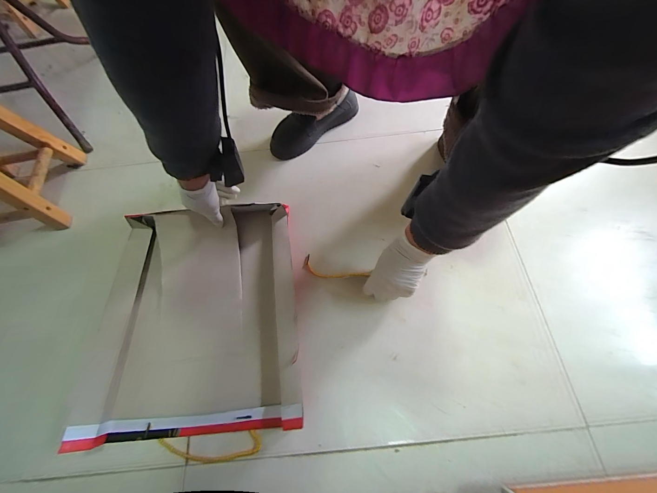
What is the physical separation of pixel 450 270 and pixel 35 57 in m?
1.28

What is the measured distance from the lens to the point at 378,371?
45.3 cm

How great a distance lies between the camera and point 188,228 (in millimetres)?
541

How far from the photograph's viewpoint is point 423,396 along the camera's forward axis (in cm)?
43.6

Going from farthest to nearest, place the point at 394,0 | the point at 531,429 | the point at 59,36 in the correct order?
the point at 59,36 > the point at 531,429 > the point at 394,0

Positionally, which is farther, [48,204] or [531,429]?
[48,204]

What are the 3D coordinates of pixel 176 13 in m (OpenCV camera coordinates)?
(-0.127, -0.195, 0.233)

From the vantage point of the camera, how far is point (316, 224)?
23.65 inches

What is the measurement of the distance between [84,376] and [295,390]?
0.32 metres

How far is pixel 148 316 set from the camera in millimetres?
508

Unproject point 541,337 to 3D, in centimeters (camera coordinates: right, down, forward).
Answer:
(35.3, 15.1, 46.1)

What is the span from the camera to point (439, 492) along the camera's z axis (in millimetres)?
385

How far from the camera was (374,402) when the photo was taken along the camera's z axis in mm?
434

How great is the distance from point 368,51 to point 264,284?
41.1 centimetres

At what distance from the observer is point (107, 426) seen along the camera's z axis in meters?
0.42

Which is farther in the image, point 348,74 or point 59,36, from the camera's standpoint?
point 59,36

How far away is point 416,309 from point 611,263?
39.0cm

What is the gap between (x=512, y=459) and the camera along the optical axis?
395 mm

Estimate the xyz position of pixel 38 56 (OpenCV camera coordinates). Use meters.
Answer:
(-0.872, -0.570, 0.834)

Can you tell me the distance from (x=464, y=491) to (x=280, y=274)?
1.353 ft

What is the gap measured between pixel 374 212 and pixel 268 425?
430mm

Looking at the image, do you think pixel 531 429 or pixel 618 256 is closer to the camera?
pixel 531 429

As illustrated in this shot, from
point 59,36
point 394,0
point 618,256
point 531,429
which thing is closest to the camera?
point 394,0
